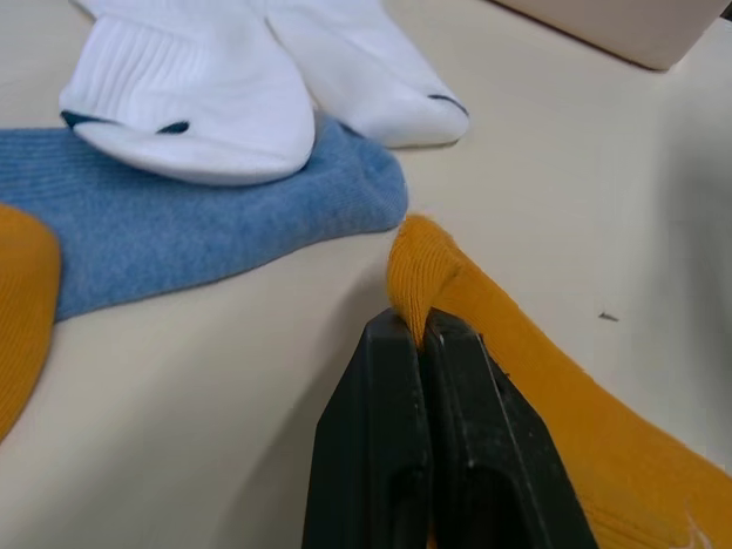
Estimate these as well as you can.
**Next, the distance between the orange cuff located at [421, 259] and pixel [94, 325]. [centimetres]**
8.3 cm

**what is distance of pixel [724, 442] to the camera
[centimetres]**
12.6 cm

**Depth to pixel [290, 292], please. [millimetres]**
133 mm

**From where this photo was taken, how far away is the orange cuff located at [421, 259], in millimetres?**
112 mm

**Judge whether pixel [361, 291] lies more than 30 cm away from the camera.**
no

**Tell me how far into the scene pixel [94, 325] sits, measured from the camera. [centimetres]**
11.4 cm

